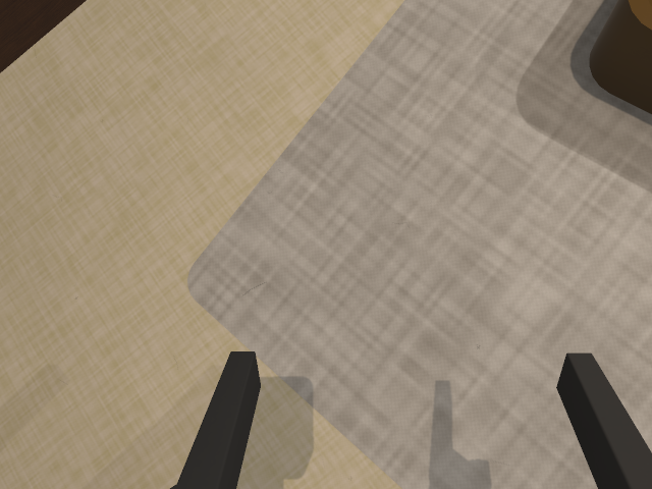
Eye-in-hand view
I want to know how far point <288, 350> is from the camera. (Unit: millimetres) 274 mm
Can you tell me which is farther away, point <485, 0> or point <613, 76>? Point <485, 0>
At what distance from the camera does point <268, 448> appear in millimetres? 268 mm
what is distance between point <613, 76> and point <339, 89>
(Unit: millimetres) 148 mm
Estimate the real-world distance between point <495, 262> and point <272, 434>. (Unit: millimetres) 151 mm
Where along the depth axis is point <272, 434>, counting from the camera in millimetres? 269 mm
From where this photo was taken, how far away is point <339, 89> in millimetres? 292 mm
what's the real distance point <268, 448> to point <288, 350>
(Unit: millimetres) 53 mm
